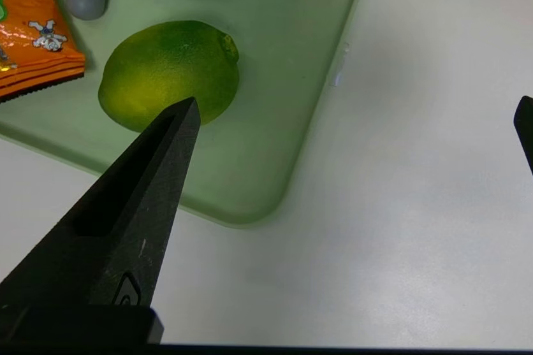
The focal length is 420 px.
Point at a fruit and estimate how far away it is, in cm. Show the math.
Pixel: (171, 71)
Edge pixels: (100, 82), (238, 66)
Size in pixels = √((238 − 100)² + (82 − 66)²) = 139 px
Physical size ≈ 7.9 cm
Distance from the camera = focal length × physical size / size in pixels = 420 × 7.9 / 139 = 23.9 cm
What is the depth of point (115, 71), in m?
0.23
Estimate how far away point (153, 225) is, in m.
0.09
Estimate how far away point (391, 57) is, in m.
0.28
